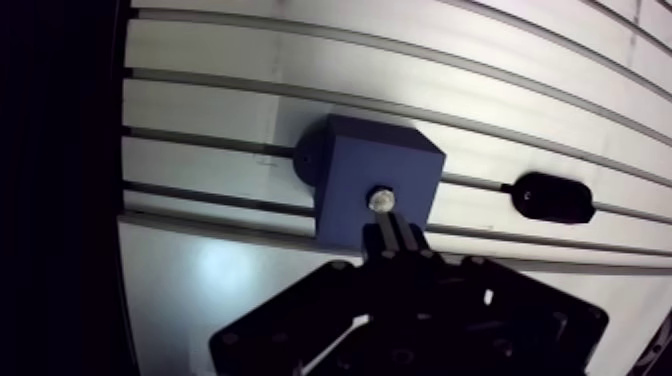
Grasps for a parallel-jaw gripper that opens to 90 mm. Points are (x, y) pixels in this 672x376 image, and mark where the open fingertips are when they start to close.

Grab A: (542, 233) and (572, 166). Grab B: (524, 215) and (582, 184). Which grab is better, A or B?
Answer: A

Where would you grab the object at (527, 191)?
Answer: [[547, 229], [566, 170]]

